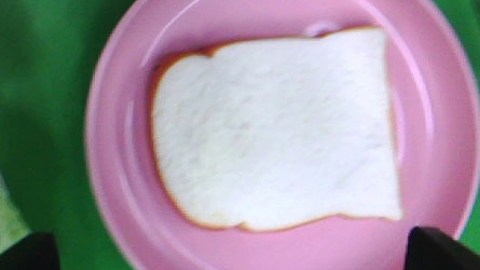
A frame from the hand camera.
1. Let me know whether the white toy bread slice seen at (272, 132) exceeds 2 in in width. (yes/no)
Yes.
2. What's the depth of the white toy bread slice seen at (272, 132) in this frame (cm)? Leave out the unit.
26.8
